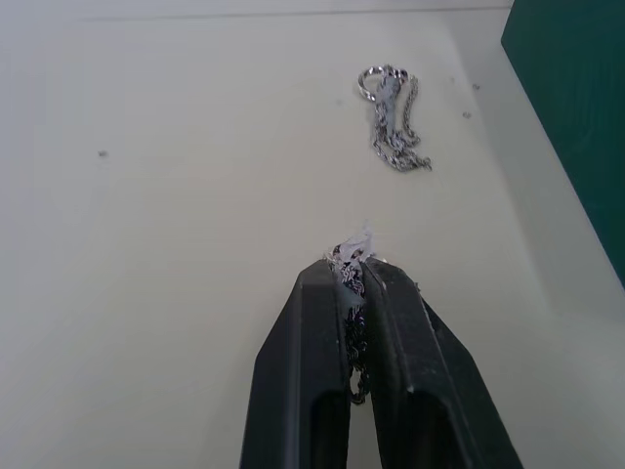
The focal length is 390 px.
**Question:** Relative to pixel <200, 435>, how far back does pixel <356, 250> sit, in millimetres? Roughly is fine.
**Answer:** 22

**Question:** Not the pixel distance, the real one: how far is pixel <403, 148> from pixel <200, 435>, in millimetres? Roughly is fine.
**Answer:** 121

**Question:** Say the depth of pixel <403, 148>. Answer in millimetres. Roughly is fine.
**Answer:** 154

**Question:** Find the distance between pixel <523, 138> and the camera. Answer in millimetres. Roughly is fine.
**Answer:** 159

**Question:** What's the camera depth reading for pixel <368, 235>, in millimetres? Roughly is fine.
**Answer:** 126

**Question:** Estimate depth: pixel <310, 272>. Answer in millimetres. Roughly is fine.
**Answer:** 85

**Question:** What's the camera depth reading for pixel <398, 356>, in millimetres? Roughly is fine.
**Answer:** 62

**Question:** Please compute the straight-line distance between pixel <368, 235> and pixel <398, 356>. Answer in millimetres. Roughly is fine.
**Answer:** 67

